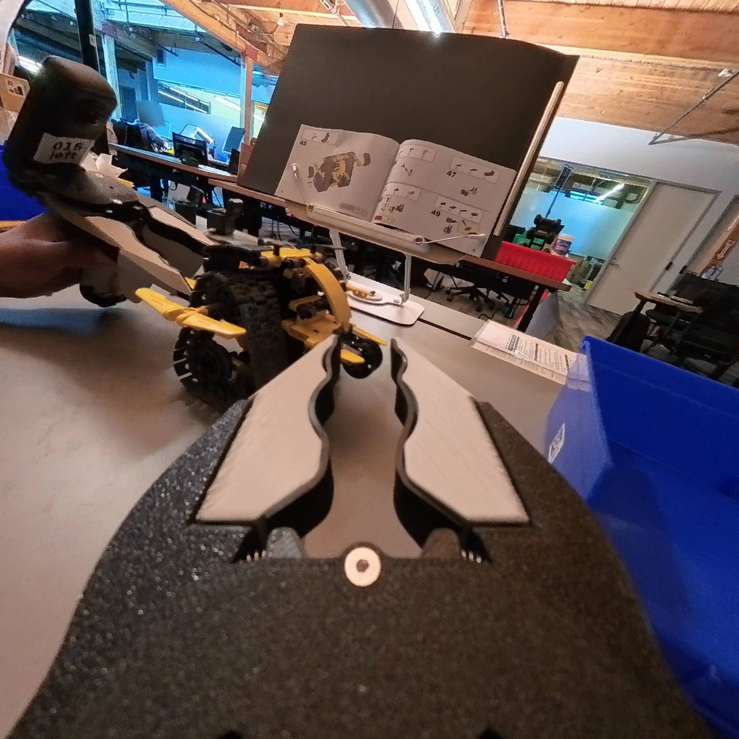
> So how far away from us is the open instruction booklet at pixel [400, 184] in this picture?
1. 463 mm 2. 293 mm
1
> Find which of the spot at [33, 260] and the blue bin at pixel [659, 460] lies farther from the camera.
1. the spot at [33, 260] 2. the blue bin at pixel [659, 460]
2
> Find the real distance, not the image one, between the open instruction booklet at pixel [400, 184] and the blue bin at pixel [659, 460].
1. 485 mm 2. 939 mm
1
